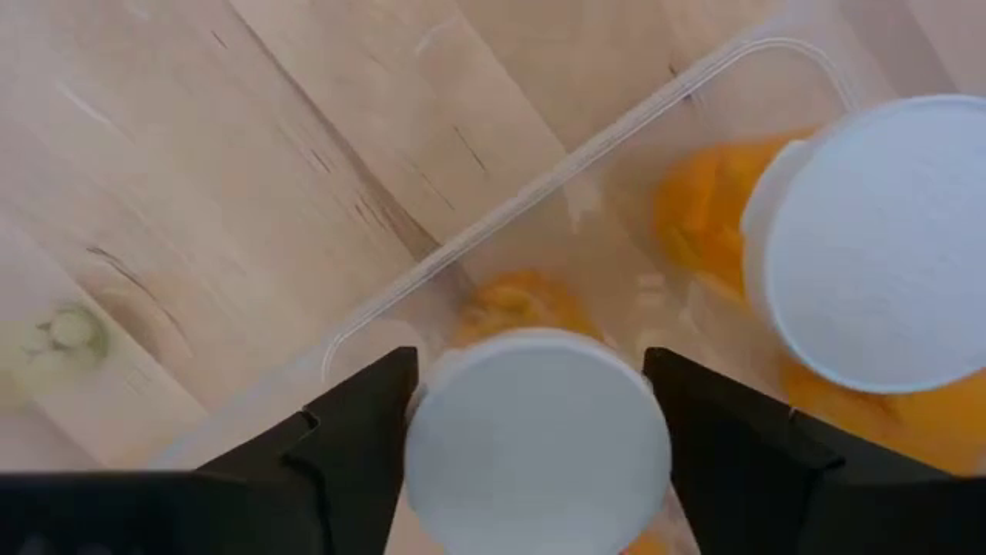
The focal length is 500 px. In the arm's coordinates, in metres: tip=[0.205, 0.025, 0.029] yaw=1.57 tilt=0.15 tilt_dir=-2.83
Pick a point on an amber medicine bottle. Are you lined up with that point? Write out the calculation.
Amber medicine bottle: pixel (539, 464)
Spot straight below the gripper: (538, 366)
Offset right in the picture ≈ -0.001 m
Offset up in the picture ≈ -0.008 m
Picture right, in the arm's axes = (cos(yaw), sin(yaw)) = (cos(1.57), sin(1.57)) = (0.001, 1.000)
Picture up, in the arm's axes = (-sin(yaw), cos(yaw)) = (-1.000, 0.001)
Move = offset right × picture right + offset up × picture up = -0.001 × (0.001, 1.000) + (-0.008) × (-1.000, 0.001) = (0.008, -0.001) m
Goal = tip + move = (0.205, 0.025) + (0.008, -0.001) = (0.213, 0.024) m
Distance to move = √(0.008² + (-0.001)²) = 0.008 m
Lined up (within 0.02 m)? 0.008 < 0.02, so yes
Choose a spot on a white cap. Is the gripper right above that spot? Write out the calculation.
White cap: pixel (886, 232)
Spot straight below the gripper: (538, 366)
Offset right in the picture ≈ 0.050 m
Offset up in the picture ≈ 0.033 m
Picture right, in the arm's axes = (cos(yaw), sin(yaw)) = (cos(1.57), sin(1.57)) = (0.001, 1.000)
Picture up, in the arm's axes = (-sin(yaw), cos(yaw)) = (-1.000, 0.001)
Move = offset right × picture right + offset up × picture up = 0.050 × (0.001, 1.000) + 0.033 × (-1.000, 0.001) = (-0.033, 0.050) m
Goal = tip + move = (0.205, 0.025) + (-0.033, 0.050) = (0.172, 0.075) m
Distance to move = √((-0.033)² + 0.050²) = 0.060 m
Lined up (within 0.02 m)? 0.060 ≥ 0.02, so no
